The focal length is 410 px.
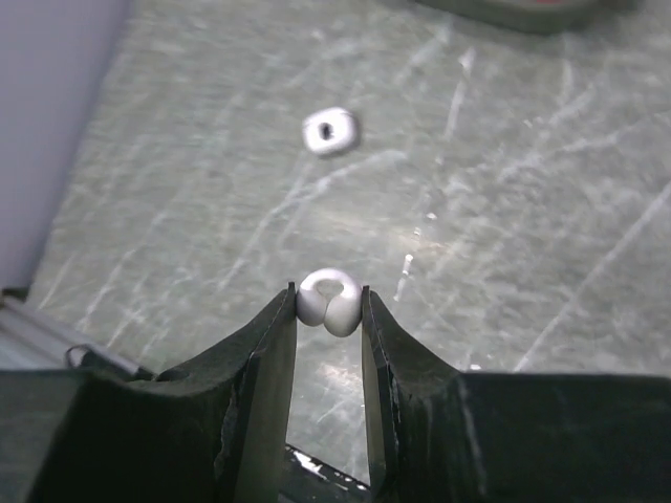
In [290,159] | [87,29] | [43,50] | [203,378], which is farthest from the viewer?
[87,29]

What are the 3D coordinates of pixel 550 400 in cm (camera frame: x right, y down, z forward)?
(1.6, 1.2, 3.2)

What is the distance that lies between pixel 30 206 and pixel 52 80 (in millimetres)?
181

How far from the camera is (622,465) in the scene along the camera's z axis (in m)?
0.029

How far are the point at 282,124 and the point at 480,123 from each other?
0.713ft

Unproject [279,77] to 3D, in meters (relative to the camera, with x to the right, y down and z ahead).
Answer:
(-0.075, -0.203, 0.486)

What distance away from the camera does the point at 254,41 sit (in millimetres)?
509

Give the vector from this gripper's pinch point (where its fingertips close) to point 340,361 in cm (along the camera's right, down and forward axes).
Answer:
(0.2, 9.1, 25.3)

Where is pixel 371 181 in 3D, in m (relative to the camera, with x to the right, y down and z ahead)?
(0.029, -0.069, 0.422)

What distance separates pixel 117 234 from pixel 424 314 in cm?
40.8

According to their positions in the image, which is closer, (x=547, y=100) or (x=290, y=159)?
(x=547, y=100)

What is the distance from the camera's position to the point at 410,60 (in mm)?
430

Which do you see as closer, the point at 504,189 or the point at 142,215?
the point at 504,189

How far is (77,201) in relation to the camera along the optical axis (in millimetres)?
575

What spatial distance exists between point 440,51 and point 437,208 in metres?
0.165

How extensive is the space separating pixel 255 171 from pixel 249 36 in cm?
18.2

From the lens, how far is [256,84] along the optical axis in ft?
1.628

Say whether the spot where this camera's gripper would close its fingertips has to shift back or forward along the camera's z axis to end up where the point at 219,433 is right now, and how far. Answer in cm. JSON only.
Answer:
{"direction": "back", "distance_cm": 9.2}

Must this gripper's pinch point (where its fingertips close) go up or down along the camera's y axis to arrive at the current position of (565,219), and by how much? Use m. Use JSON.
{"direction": "up", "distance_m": 0.044}

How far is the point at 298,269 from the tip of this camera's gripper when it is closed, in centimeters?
28.9

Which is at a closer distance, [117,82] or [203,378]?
[203,378]

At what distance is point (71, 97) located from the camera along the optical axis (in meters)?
0.596

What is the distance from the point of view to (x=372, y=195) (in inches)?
16.51

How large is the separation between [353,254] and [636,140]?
26.6cm

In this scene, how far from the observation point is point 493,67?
0.398 meters

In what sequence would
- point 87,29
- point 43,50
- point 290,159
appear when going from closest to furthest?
1. point 290,159
2. point 43,50
3. point 87,29

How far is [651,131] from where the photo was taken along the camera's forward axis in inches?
13.44
